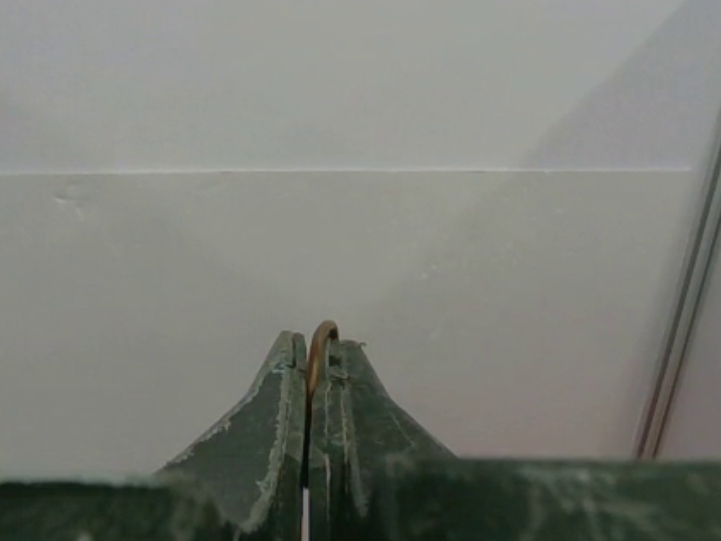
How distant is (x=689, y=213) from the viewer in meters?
1.022

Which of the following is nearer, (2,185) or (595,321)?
(2,185)

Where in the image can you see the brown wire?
[322,332]

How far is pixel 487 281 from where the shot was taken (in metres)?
0.896

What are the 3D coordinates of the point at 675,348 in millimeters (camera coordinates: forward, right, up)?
(1098, 459, -113)

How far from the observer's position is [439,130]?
786mm

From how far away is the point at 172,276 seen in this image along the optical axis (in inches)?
27.59

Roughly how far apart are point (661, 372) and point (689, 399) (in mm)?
54

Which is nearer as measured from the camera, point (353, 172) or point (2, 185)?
point (2, 185)

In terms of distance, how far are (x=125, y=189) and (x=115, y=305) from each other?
0.368 ft

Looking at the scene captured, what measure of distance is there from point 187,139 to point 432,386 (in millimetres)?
438

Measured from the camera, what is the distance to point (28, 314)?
646 mm

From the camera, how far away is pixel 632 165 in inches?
36.98

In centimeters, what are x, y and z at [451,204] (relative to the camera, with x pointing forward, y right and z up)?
(82.8, 10.0, 7.4)

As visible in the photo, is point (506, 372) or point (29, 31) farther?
point (506, 372)

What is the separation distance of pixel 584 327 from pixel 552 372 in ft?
0.243

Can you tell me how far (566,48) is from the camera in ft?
2.706

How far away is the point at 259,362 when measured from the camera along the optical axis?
0.782 meters
